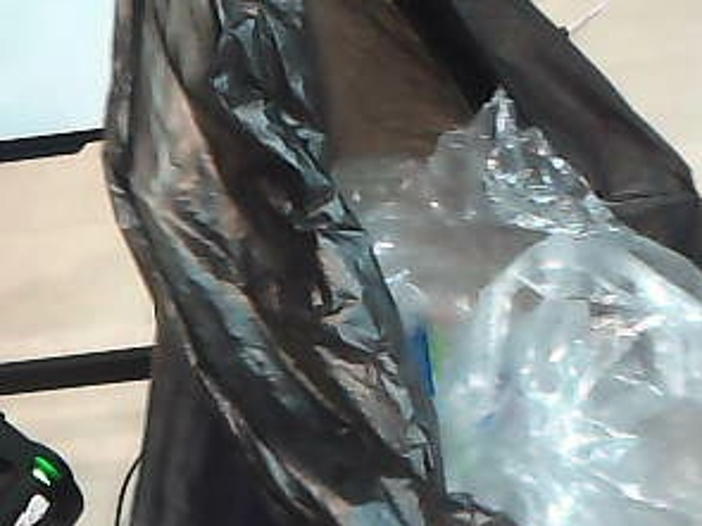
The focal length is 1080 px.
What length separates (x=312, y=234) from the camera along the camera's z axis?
0.274 meters

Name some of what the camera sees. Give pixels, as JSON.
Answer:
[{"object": "black garbage bag", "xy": [277, 312]}]

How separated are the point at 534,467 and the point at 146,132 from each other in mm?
131

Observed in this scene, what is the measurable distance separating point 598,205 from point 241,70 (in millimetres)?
99

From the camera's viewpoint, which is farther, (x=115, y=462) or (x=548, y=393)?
(x=115, y=462)

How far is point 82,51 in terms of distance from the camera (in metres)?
1.020

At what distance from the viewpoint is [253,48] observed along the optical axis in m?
0.275

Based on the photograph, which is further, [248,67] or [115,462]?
[115,462]

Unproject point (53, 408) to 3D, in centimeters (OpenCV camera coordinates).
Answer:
(-46.7, 22.9, 169.2)

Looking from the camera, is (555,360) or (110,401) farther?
(110,401)

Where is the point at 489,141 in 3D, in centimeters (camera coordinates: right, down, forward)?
(3.6, -3.2, 28.7)

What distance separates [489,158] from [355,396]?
0.235 feet

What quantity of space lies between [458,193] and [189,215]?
71 millimetres

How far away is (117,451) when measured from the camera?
161.5cm

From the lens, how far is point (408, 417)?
271mm

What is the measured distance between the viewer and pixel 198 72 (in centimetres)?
27.7

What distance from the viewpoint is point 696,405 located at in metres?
0.287

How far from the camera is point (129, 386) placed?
1.699 m
